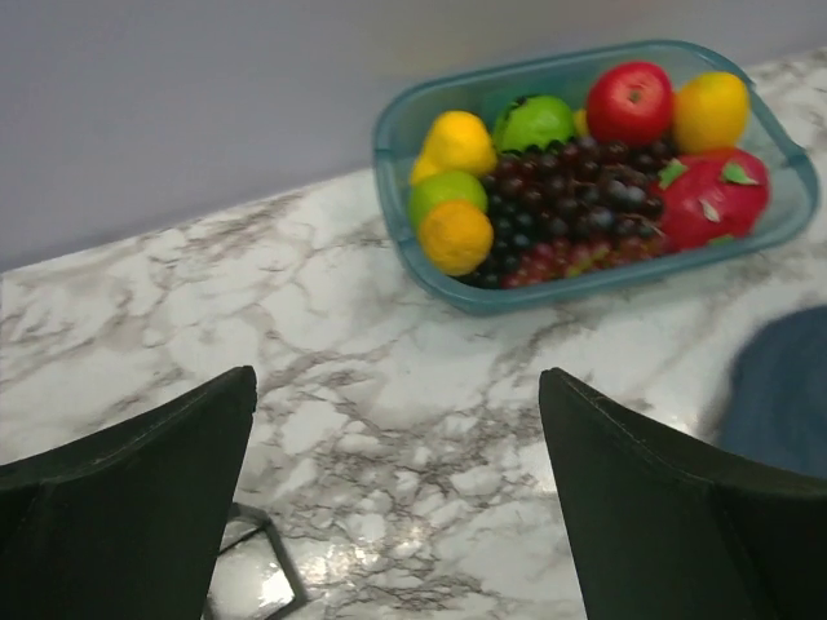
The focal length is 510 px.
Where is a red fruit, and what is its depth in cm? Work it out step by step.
Pixel: (629, 100)
Edge pixels: (587, 104), (672, 104)
Span in pixels = 672 − 587 = 85 px
Real span ≈ 7.3 cm
Distance from the camera = focal length × real span ÷ span in pixels = 510 × 7.3 ÷ 85 = 43.8 cm
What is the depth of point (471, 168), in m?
0.471
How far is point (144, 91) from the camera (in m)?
0.400
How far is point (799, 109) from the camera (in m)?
0.571
